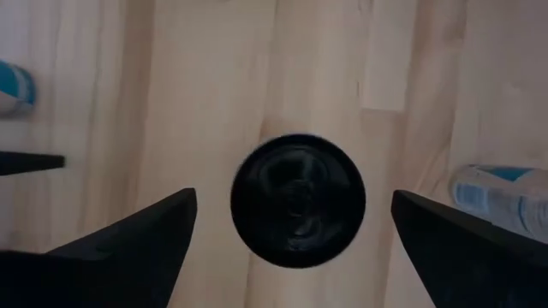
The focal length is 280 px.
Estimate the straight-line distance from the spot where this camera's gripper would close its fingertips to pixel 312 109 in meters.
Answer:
0.171

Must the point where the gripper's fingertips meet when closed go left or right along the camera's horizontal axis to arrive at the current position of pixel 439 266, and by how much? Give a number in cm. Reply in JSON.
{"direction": "right", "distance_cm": 3.9}

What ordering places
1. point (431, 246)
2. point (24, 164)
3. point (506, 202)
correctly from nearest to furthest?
point (431, 246)
point (506, 202)
point (24, 164)

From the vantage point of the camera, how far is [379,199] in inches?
10.73

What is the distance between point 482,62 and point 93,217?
16.00 inches

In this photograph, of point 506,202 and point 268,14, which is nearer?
point 506,202

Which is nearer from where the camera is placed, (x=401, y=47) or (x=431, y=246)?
(x=431, y=246)

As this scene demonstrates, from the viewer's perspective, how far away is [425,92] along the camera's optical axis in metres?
0.269

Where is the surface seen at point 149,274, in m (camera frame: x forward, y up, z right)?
(0.073, -0.031, -0.033)

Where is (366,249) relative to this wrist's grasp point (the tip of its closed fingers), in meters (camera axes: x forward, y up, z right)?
(0.165, -0.073, 0.079)

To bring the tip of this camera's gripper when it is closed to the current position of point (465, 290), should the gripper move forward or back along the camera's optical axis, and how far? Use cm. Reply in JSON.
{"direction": "back", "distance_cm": 3.7}

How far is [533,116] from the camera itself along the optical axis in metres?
0.275

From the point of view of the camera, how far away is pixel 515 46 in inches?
10.65

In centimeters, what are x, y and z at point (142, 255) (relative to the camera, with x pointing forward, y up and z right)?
(7.0, -2.5, -3.4)

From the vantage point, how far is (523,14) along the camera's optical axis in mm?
269

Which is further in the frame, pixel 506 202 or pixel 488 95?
pixel 488 95

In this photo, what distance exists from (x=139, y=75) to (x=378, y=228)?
0.894ft

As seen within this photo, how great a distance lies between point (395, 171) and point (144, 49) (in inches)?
10.49

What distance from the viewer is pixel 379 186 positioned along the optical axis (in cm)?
27.2

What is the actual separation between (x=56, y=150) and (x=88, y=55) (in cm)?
9.4

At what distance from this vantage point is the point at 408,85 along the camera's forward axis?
0.879ft

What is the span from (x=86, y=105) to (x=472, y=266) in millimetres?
304

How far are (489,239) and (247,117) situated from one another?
0.220m

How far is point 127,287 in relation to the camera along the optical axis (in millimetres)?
64

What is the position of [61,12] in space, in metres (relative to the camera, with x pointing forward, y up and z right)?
(0.253, 0.133, -0.198)

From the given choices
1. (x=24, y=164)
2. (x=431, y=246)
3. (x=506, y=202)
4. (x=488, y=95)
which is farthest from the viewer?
(x=488, y=95)

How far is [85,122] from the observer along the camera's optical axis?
0.258 metres
